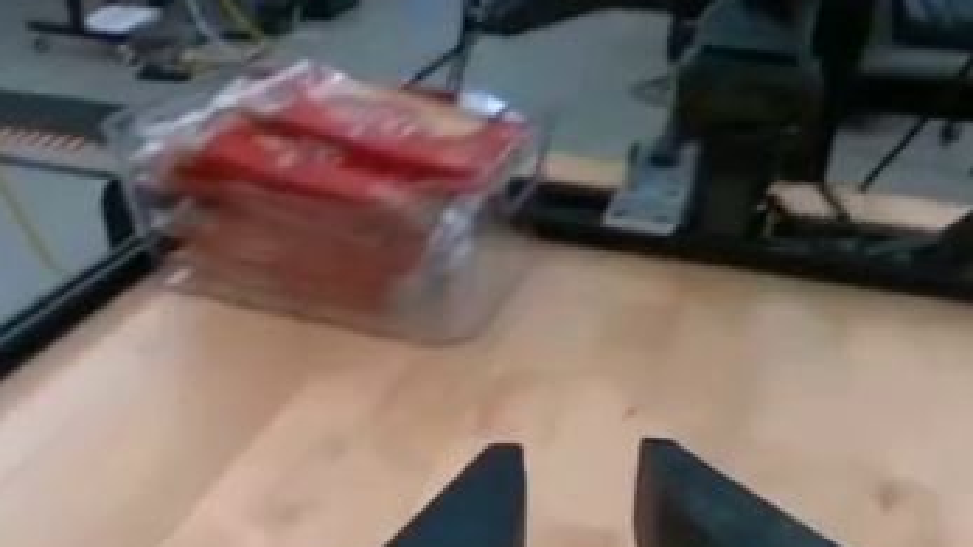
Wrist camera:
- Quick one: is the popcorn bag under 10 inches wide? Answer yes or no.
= Yes.
